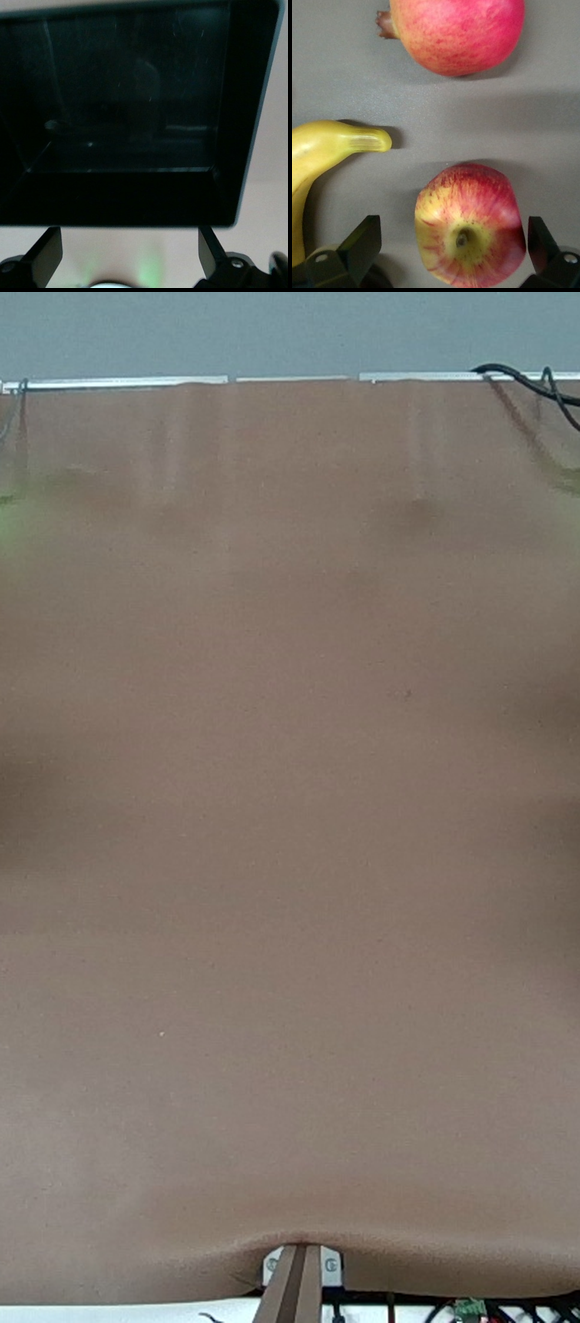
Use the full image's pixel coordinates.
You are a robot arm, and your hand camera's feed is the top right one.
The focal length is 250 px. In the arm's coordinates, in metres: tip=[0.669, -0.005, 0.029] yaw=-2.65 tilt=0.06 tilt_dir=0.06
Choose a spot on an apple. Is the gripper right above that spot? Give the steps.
Apple: at (469, 234)
Where the gripper would land: (454, 230)
Gap right in the image ≈ 0.012 m
Gap up in the image ≈ 0.010 m
Image right, in the arm's axes = (cos(yaw), sin(yaw)) = (cos(-2.65), sin(-2.65)) = (-0.882, -0.472)
Image up, in the arm's axes = (-sin(yaw), cos(yaw)) = (0.472, -0.882)
Move = gap right · image right + gap up · image up = 0.012 · (-0.882, -0.472) + 0.010 · (0.472, -0.882) = (-0.006, -0.014) m
Target = tip + move = (0.669, -0.005) + (-0.006, -0.014) = (0.663, -0.019) m
Distance to move = √((-0.006)² + (-0.014)²) = 0.015 m
Lined up (within 0.02 m)? 0.015 < 0.02, so yes
